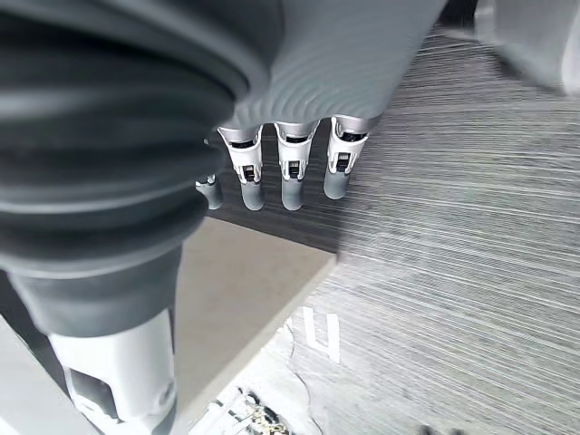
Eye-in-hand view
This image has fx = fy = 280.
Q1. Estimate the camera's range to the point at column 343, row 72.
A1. 3.5 in

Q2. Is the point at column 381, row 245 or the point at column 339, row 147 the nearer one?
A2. the point at column 339, row 147

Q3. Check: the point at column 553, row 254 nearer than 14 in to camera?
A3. nope

